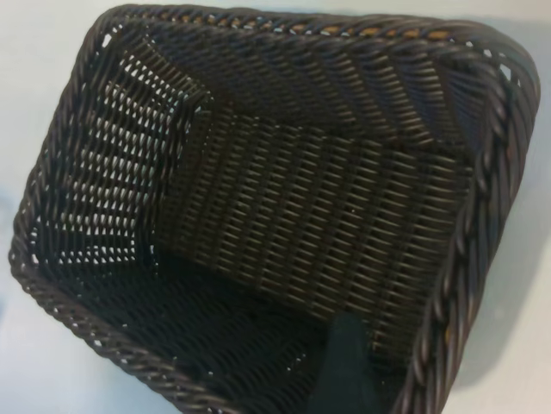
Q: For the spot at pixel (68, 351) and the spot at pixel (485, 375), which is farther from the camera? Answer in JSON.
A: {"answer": "spot at pixel (68, 351)"}
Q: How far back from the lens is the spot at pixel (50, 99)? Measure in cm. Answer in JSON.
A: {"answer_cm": 49.4}
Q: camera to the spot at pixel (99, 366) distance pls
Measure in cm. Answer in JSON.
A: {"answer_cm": 37.1}
